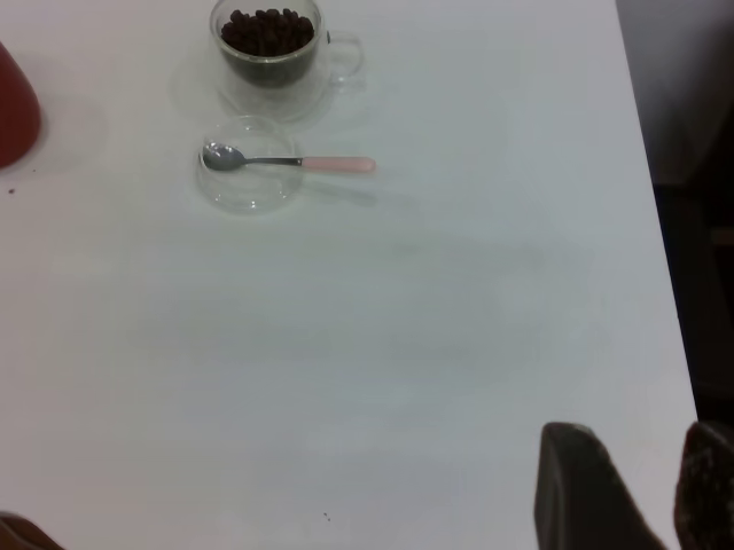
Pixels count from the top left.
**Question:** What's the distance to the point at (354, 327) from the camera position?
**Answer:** roughly 49.8 cm

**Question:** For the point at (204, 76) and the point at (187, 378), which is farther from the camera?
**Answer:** the point at (204, 76)

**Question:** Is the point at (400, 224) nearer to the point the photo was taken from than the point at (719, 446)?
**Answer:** no

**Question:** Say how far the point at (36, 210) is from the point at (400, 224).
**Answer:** roughly 27.4 cm

